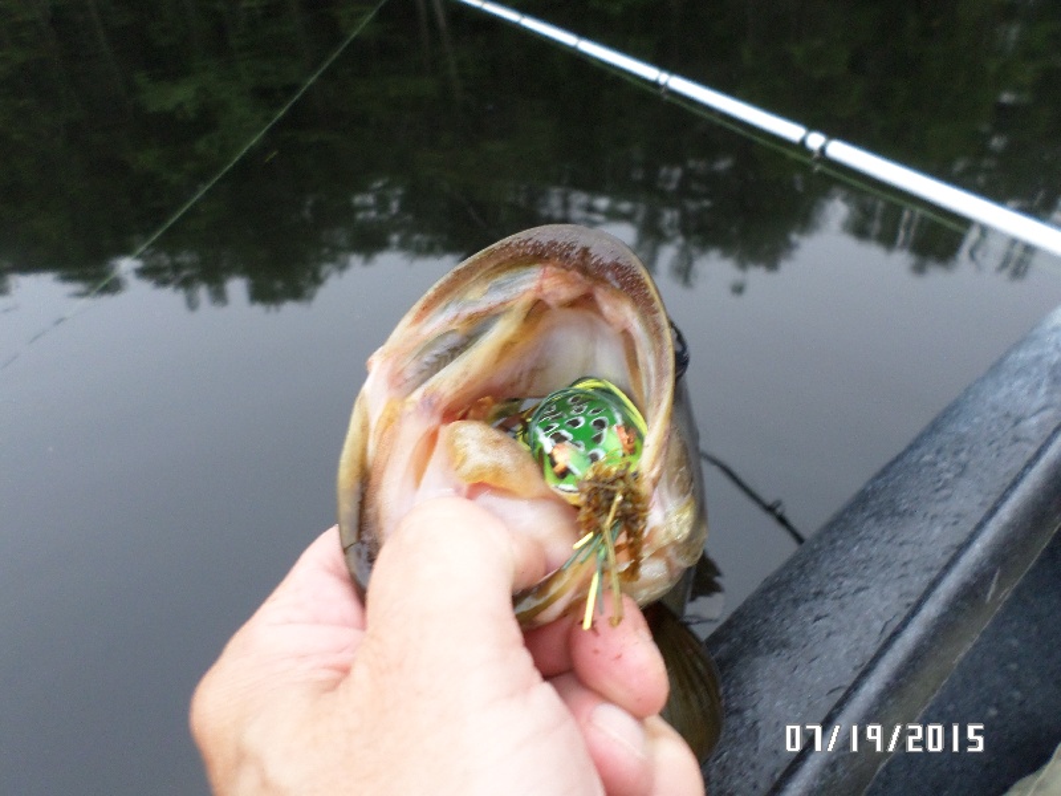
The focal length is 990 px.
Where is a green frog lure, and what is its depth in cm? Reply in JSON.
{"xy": [590, 472], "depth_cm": 25.7}
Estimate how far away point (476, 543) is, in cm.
21.8
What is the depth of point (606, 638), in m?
0.244
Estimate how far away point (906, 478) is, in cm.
32.7
